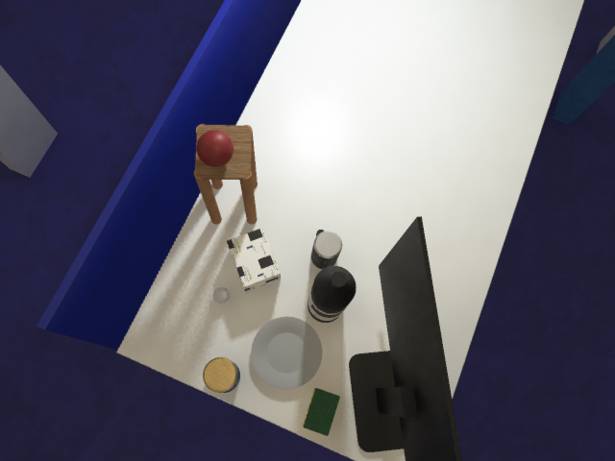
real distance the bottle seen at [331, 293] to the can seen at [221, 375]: 1.0 ft.
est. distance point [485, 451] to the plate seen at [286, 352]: 4.1 ft.
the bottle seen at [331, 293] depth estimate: 3.5 ft.
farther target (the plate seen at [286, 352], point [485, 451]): Point [485, 451].
